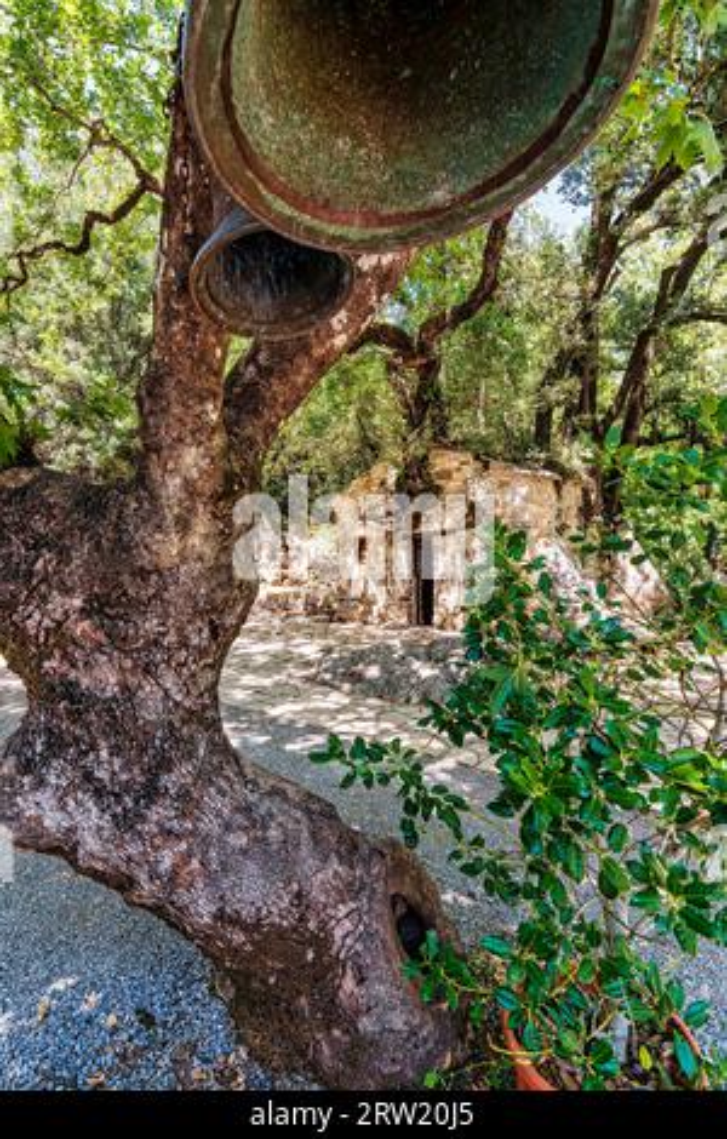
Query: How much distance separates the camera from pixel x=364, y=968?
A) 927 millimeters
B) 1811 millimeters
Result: B
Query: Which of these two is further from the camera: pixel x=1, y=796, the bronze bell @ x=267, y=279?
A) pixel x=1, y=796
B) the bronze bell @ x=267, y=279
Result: A
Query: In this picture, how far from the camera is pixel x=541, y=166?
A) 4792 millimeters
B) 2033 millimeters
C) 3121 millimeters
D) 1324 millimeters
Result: D
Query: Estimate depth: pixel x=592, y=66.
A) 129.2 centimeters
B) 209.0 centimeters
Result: A
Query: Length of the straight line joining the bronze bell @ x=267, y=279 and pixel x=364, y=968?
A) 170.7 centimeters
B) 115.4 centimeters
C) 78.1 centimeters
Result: A
